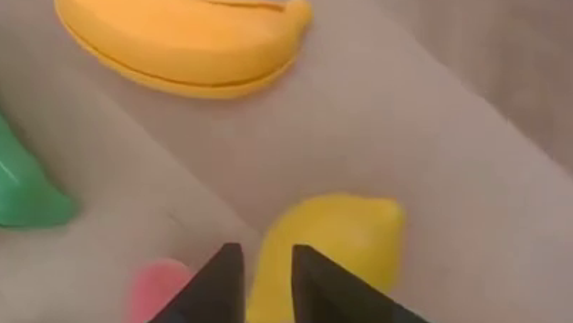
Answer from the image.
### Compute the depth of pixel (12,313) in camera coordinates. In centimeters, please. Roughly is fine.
about 18 centimeters

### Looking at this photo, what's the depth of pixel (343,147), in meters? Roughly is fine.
about 0.18 meters

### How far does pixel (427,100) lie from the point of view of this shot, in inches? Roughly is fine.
about 7 inches

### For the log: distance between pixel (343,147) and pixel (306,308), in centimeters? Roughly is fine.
about 11 centimeters

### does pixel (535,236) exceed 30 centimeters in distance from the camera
no

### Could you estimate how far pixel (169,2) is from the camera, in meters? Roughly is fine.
about 0.15 meters

